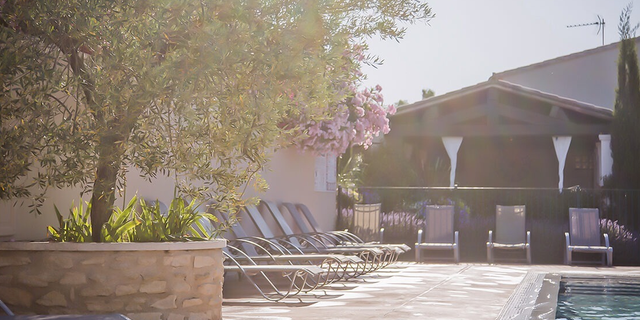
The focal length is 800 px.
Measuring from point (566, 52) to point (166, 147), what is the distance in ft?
79.6

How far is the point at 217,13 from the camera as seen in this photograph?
18.2 feet

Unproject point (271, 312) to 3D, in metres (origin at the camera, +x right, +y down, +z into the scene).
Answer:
(-0.43, 1.36, 7.13)

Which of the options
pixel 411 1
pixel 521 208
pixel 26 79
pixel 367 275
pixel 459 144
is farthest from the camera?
pixel 459 144

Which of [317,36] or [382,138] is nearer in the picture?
[317,36]

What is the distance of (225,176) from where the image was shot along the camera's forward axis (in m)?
6.04

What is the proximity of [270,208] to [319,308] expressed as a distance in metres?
4.89

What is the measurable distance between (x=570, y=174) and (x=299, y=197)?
11768mm

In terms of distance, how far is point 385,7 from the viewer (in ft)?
22.5

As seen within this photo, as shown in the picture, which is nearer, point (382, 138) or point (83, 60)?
point (83, 60)

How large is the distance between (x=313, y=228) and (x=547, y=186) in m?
11.4

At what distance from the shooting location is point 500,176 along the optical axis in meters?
22.7

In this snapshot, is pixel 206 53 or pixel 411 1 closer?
pixel 206 53

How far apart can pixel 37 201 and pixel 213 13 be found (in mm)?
2381

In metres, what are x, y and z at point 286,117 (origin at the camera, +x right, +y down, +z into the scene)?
(-0.26, -0.33, 6.16)

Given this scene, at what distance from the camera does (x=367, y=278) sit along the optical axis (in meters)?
10.8

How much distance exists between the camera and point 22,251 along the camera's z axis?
19.0ft

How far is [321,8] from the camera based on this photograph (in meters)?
5.97

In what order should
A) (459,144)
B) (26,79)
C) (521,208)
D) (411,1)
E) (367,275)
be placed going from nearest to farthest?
(26,79)
(411,1)
(367,275)
(521,208)
(459,144)

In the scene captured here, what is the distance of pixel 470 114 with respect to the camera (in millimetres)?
21909

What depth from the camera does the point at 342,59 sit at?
6.39 m

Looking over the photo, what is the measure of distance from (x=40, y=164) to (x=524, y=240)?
34.7 feet

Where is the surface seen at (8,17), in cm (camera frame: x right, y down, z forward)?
(-205, -94, 532)
